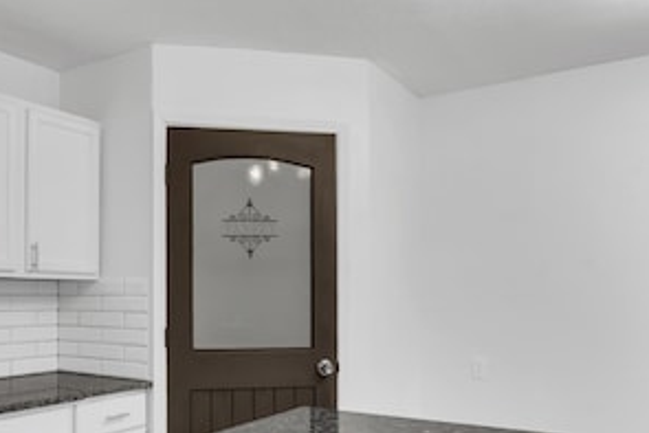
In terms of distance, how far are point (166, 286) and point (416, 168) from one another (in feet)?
5.68

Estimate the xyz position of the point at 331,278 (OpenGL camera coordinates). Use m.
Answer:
(0.02, -0.30, -3.25)

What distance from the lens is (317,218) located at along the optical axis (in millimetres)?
3285

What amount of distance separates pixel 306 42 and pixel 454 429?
1984 mm

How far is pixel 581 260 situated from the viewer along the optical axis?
3.64 metres

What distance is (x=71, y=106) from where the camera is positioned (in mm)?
3341

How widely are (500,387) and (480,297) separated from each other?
0.51 meters

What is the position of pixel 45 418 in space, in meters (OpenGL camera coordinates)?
(-1.06, -0.77, -2.37)

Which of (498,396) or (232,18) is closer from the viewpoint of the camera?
(232,18)

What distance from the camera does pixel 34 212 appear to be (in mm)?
2794

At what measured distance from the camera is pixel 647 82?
3606 millimetres

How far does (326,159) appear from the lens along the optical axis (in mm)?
3326

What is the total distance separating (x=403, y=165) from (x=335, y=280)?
927 millimetres

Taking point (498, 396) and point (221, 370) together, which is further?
point (498, 396)

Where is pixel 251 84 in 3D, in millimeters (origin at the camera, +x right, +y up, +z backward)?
(-356, 604, -3244)

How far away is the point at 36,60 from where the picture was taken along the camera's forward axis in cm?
324

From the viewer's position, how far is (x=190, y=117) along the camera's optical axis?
10.2 feet

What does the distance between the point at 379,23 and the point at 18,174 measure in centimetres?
165

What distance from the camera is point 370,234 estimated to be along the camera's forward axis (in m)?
3.41

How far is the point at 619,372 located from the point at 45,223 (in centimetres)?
285
